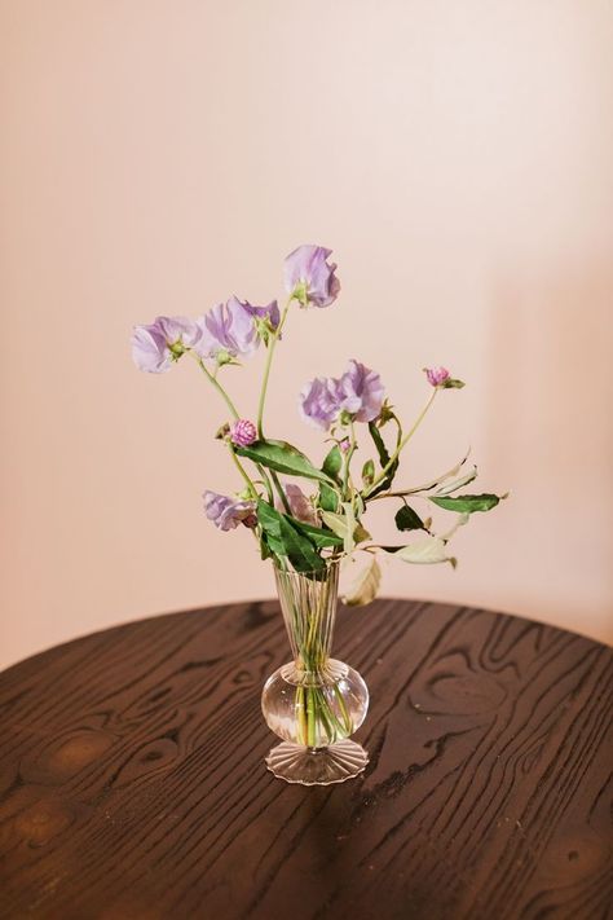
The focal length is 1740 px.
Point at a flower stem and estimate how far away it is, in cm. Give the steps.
Position in the image: (268, 369)
Opposite edges: (258, 436), (292, 294)
Span in the image = √((292 - 258)² + (436 - 294)²) = 146 px
Real span ≈ 9.3 cm
Distance = focal length · real span / span in the image = 1740 · 9.3 / 146 = 110.8 cm
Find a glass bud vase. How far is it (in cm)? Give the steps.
Position in the image: (313, 689)
Opposite edges: (308, 575), (318, 784)
Span in the image = √((318 - 308)² + (784 - 575)²) = 209 px
Real span ≈ 14.2 cm
Distance = focal length · real span / span in the image = 1740 · 14.2 / 209 = 118.2 cm
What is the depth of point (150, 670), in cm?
135.5
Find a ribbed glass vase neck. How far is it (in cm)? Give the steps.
Position in the image: (309, 613)
Opposite edges: (307, 575), (313, 672)
Span in the image = √((313 - 307)² + (672 - 575)²) = 97 px
Real span ≈ 6.5 cm
Distance = focal length · real span / span in the image = 1740 · 6.5 / 97 = 116.6 cm
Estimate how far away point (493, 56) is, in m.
1.560
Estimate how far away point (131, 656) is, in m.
1.384
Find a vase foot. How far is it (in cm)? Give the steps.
Position in the image: (317, 762)
Opposite edges: (267, 764), (367, 761)
Span in the image = √((367 - 267)² + (764 - 761)²) = 100 px
Real span ≈ 6.9 cm
Distance = focal length · real span / span in the image = 1740 · 6.9 / 100 = 120.1 cm
